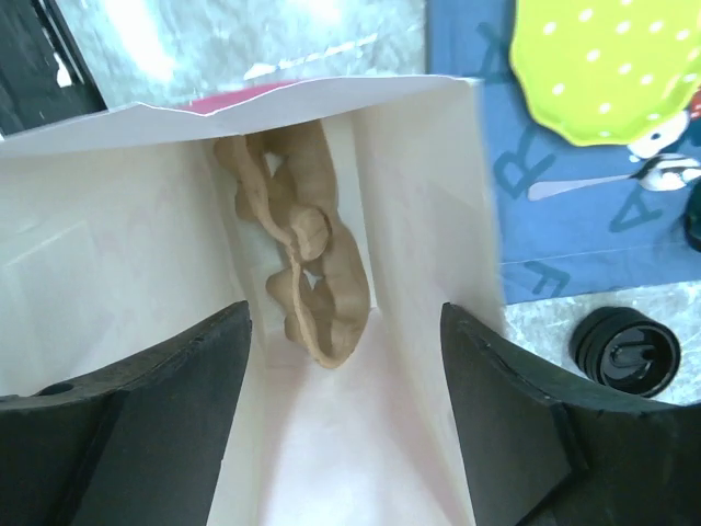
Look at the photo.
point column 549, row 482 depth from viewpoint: 6 centimeters
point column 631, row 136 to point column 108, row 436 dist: 44 centimeters
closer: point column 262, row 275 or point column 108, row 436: Point column 108, row 436
